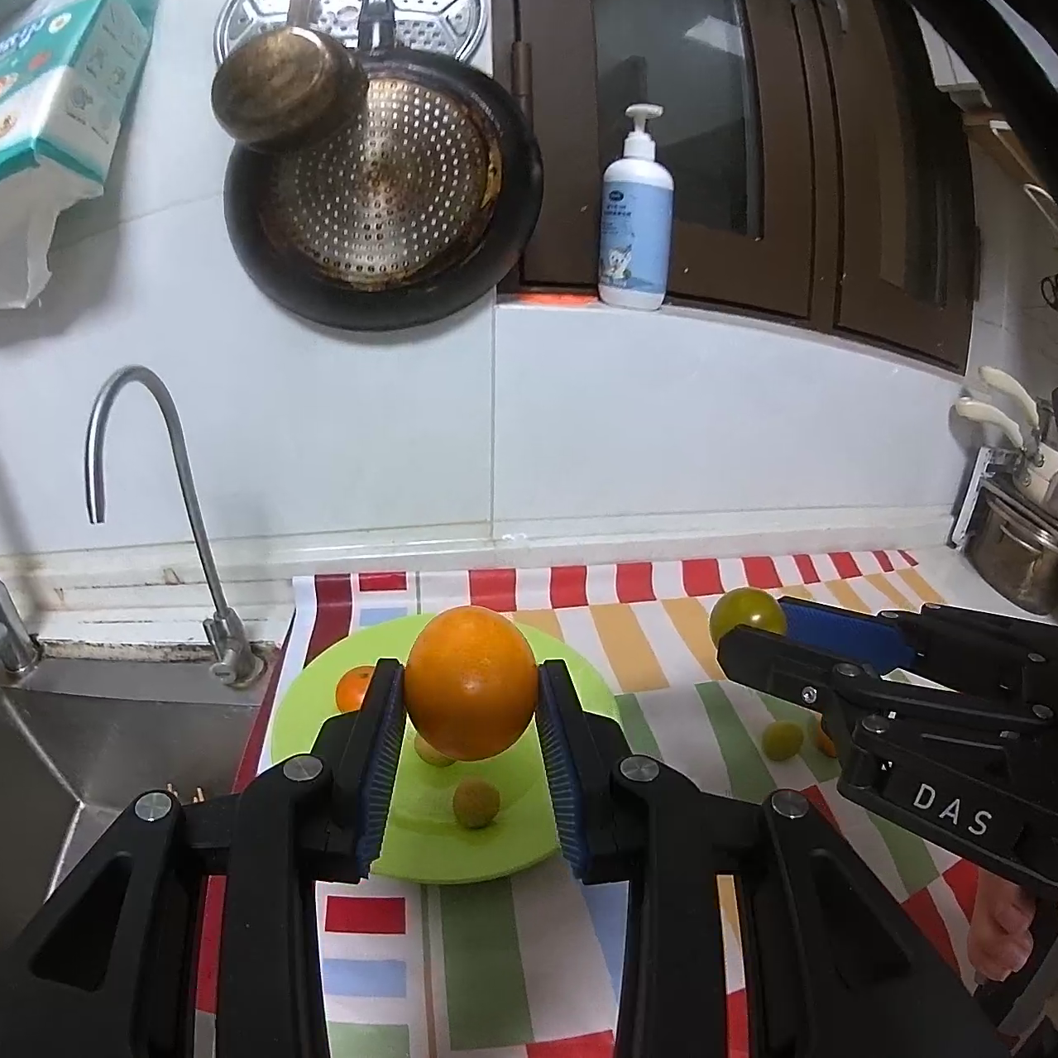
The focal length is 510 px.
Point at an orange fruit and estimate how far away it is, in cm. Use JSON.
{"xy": [468, 678], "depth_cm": 11.0}
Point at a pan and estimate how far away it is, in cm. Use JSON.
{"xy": [390, 223], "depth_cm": 28.3}
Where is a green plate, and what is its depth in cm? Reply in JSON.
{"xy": [427, 846], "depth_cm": 23.6}
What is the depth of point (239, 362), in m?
0.356
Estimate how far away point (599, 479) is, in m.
0.442
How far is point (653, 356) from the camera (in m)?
0.388
